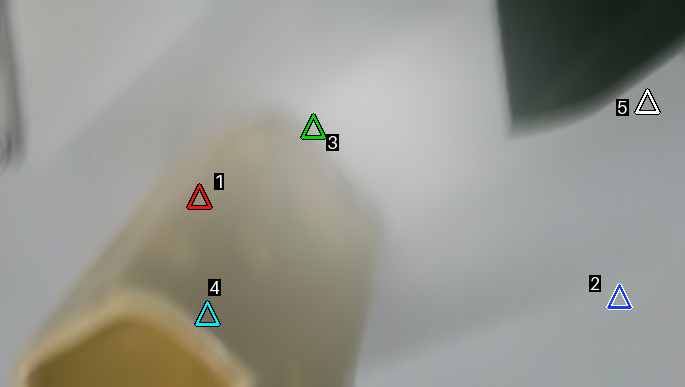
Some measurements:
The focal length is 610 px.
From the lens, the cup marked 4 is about 15 centimeters away.
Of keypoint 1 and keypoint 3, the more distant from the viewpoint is keypoint 3.
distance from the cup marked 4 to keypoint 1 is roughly 5 centimeters
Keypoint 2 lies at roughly 26 centimeters from the camera.
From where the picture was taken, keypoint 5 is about 21 centimeters away.
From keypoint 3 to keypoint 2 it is 14 centimeters.
